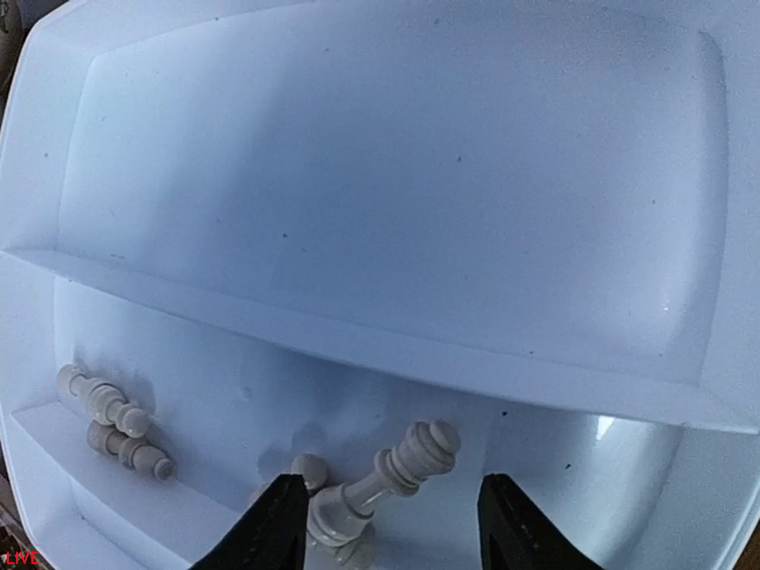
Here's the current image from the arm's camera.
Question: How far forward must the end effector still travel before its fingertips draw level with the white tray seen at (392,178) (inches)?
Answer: 1.7 inches

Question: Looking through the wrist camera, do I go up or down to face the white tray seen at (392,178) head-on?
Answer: up

